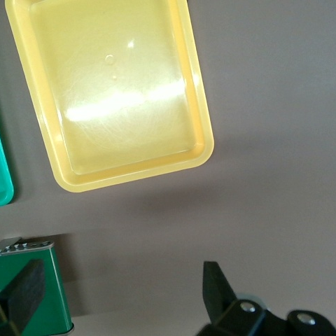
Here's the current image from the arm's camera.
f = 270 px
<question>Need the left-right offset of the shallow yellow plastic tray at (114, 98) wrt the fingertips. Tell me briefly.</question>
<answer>3.5 cm to the left, more or less.</answer>
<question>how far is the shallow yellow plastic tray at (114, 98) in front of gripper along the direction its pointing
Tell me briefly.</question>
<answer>30.1 cm along the approach axis.</answer>
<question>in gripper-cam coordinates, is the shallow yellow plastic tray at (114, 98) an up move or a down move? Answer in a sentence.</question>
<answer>Shift up.</answer>
